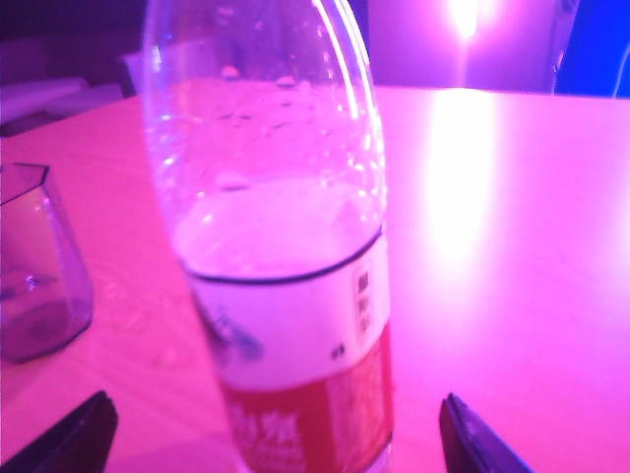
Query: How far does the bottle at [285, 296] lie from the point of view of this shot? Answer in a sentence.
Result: From the lens, the bottle at [285, 296] is about 4.7 in away.
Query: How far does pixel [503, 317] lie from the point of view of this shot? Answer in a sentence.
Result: From the lens, pixel [503, 317] is about 10.9 in away.
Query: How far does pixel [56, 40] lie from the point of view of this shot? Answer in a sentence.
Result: From the lens, pixel [56, 40] is about 95.6 in away.
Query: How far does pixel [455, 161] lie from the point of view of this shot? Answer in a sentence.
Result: From the lens, pixel [455, 161] is about 19.5 in away.
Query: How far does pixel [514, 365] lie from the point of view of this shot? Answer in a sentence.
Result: From the lens, pixel [514, 365] is about 9.6 in away.
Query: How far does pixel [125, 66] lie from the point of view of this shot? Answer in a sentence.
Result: From the lens, pixel [125, 66] is about 62.2 in away.
